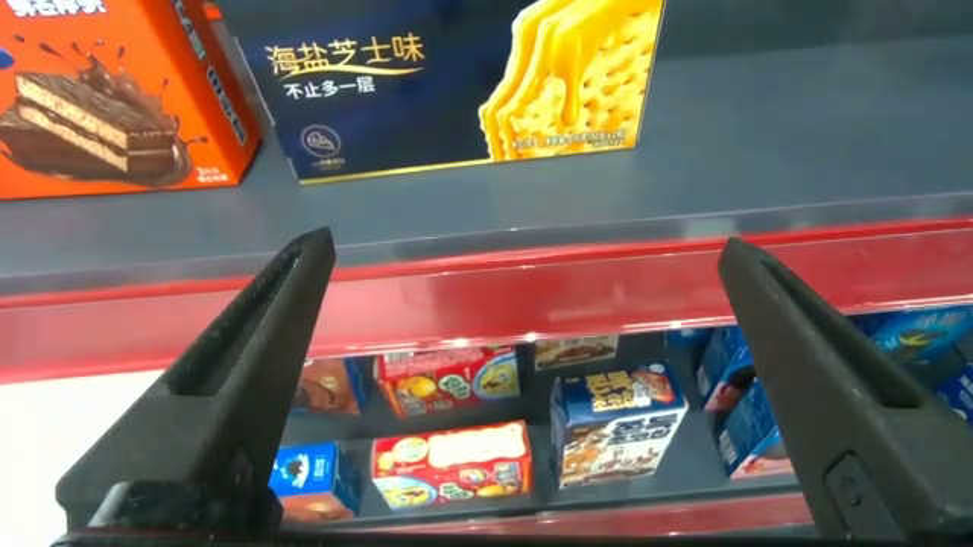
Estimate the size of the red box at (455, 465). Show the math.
Real size ≈ 14.2 cm
Edges: (372, 476), (529, 456)
Size in pixels = sqrt((529 - 372)^2 + (476 - 456)^2) = 158 px
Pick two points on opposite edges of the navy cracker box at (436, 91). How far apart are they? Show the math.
Real size ≈ 15.4 cm
Edges: (260, 91), (645, 91)
Size in pixels = 645 - 260 = 385 px
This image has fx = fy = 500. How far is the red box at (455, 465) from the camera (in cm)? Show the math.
Distance = focal length * real size / size in pixels = 500 * 14.2 / 158 = 44.9 cm
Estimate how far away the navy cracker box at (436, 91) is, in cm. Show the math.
Distance = focal length * real size / size in pixels = 500 * 15.4 / 385 = 20.0 cm
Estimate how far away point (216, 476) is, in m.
0.072
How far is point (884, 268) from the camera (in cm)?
19.9
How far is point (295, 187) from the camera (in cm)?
22.3
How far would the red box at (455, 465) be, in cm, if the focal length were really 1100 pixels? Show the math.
Distance = focal length * real size / size in pixels = 1100 * 14.2 / 158 = 98.9 cm
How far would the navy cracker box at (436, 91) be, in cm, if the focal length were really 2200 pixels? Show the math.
Distance = focal length * real size / size in pixels = 2200 * 15.4 / 385 = 88.0 cm
